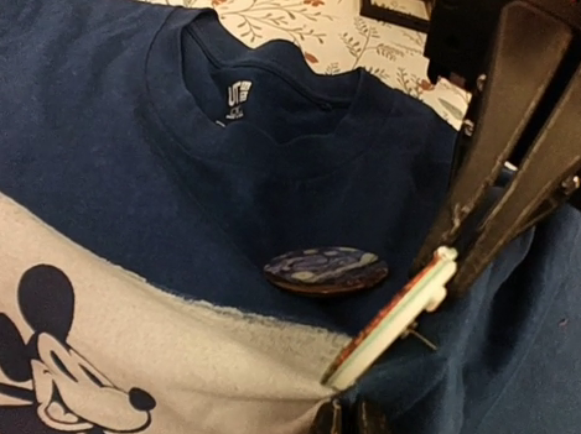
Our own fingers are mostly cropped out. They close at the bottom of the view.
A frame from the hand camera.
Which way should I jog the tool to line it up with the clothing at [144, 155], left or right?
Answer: left
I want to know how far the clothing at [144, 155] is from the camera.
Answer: 0.182 m
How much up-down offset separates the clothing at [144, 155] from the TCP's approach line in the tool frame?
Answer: 0.030 m up
